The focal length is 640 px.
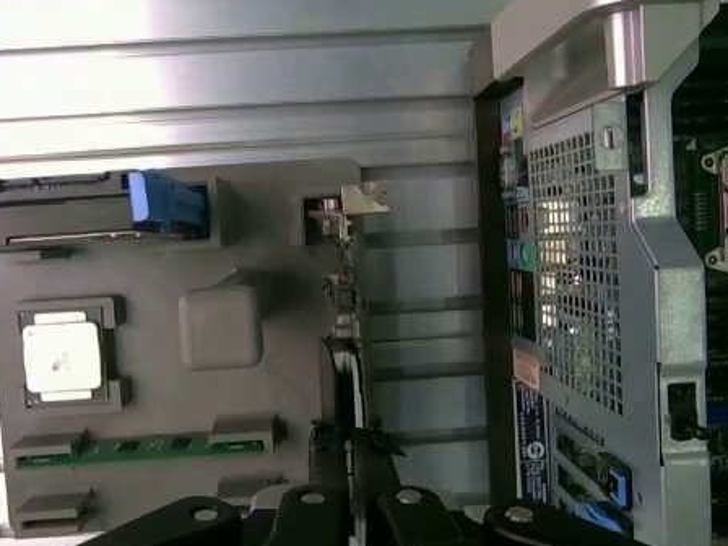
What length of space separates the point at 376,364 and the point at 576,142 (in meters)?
0.18

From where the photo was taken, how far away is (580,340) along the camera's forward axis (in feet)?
0.93

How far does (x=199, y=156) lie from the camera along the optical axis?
0.37 m

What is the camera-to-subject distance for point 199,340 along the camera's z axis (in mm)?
229

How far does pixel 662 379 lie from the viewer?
0.22 meters

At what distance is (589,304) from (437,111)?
15.9 centimetres

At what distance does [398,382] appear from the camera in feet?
1.27

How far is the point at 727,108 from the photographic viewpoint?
0.37 metres

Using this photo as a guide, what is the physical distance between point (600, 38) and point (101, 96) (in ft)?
0.88

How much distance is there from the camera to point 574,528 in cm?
10.3

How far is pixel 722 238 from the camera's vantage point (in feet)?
1.24

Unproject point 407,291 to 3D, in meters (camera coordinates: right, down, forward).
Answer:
(0.025, 0.011, 0.384)

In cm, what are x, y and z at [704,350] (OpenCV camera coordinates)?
(11.4, 2.6, 22.2)

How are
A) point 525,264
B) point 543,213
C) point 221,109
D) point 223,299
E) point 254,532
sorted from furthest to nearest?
point 221,109
point 525,264
point 543,213
point 223,299
point 254,532

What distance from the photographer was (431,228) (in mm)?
382

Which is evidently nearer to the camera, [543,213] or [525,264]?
[543,213]

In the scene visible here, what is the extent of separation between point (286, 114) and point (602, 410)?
22.9 cm

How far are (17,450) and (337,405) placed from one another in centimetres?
18.4

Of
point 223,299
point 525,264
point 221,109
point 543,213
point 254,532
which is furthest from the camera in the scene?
point 221,109

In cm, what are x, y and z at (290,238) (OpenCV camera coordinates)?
(-4.3, -2.0, 37.0)

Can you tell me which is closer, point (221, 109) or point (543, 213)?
point (543, 213)

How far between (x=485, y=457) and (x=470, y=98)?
0.704 ft

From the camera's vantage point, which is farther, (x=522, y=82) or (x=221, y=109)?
(x=221, y=109)
